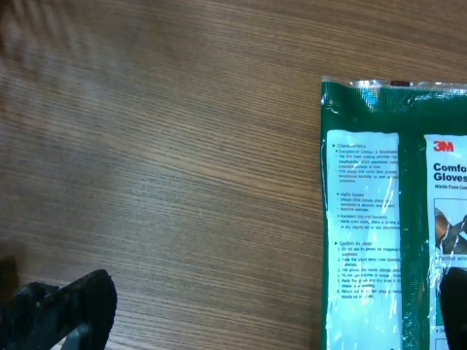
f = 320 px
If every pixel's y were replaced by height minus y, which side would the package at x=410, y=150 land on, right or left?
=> right
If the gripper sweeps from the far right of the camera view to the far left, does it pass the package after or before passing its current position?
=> before
